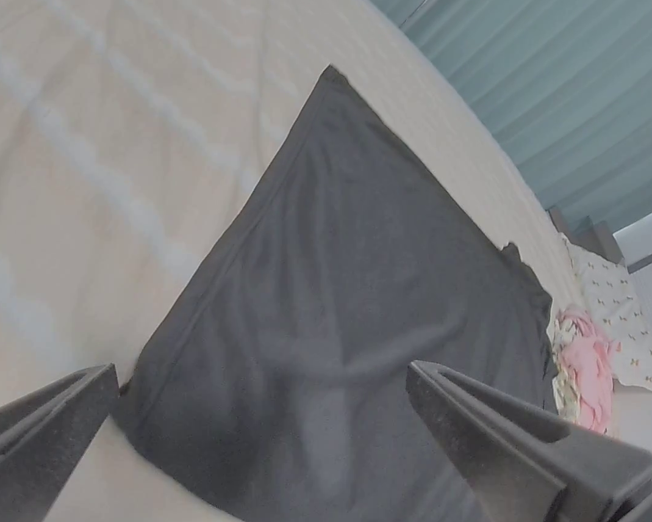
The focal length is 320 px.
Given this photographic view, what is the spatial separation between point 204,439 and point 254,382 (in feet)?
0.122

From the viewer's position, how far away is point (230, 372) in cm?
14.9

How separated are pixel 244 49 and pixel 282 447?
34.4cm

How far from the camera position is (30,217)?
107mm

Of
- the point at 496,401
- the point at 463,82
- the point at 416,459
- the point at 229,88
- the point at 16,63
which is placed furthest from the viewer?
the point at 463,82

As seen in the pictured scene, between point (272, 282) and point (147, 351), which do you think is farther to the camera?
point (272, 282)

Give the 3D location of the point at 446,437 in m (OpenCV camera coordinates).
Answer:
(0.034, 0.048, 0.082)

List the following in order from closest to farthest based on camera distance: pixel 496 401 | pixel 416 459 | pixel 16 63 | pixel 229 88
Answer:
pixel 496 401, pixel 16 63, pixel 416 459, pixel 229 88

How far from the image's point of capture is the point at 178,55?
21.4 cm

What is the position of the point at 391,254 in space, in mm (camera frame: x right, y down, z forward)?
(59, -5, 288)

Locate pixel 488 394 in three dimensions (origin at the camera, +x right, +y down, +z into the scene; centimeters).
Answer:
(4.1, 3.3, 7.5)

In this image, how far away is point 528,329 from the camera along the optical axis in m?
0.493

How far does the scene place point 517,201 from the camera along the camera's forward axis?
3.007 ft

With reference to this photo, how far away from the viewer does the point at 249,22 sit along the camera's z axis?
310 mm

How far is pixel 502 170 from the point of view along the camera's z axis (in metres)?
0.972

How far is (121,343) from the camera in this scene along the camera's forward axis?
12.3cm

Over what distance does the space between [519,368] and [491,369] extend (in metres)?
0.107

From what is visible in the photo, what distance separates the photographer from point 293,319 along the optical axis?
0.188 meters

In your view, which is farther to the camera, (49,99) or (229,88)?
(229,88)

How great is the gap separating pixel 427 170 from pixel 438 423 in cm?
41.8

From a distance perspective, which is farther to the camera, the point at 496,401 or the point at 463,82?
the point at 463,82

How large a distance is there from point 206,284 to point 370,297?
0.425 feet

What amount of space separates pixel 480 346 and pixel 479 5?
150.1 centimetres
